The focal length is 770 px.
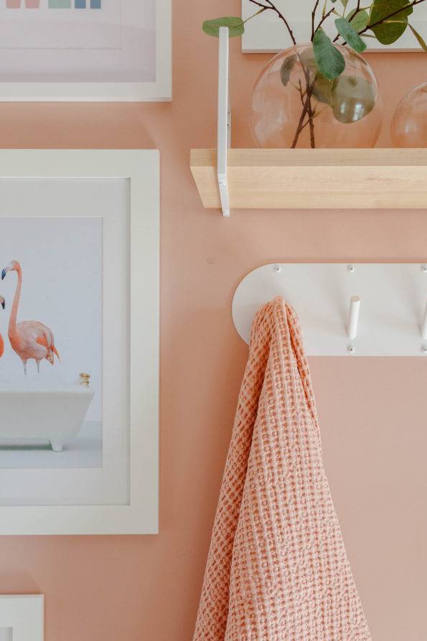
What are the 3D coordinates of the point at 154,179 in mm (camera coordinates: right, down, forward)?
(-72, -169, 948)

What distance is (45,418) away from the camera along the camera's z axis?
0.94 m

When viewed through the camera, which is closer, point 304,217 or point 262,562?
point 262,562

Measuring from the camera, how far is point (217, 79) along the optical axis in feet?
3.17

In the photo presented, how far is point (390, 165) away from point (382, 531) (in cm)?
44

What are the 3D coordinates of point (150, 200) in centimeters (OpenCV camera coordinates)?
(-8, -14, 95)

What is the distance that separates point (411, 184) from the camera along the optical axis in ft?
2.79

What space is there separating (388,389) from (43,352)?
424 millimetres

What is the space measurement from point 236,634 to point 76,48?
27.7 inches

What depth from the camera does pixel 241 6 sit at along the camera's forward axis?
3.15ft

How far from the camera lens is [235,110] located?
960 mm

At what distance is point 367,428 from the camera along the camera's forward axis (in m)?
0.94

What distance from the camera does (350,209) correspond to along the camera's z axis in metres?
0.96

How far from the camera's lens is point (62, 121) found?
3.17 feet

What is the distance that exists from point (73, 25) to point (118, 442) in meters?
0.51

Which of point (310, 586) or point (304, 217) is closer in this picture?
point (310, 586)

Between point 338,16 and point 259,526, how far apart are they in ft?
1.98

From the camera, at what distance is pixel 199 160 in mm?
805

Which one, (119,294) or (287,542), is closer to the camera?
(287,542)

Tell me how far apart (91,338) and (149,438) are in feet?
0.47

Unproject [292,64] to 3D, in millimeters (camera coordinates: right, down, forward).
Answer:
(82, -265, 820)
